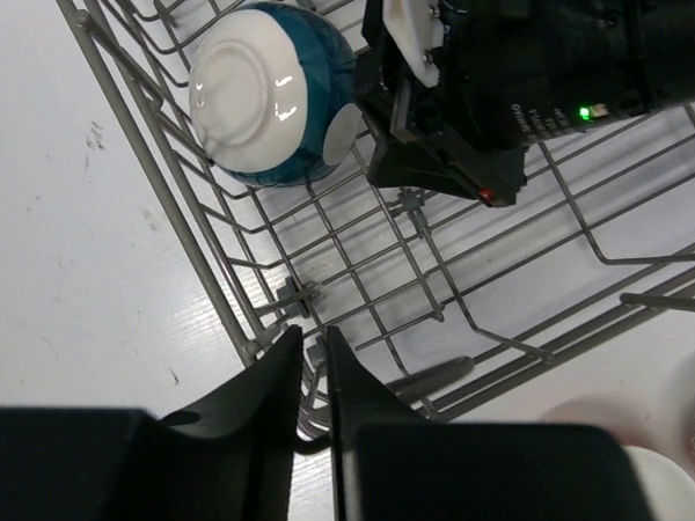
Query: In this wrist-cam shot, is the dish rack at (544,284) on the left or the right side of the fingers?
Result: right
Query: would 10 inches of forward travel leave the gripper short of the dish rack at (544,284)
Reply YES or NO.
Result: NO
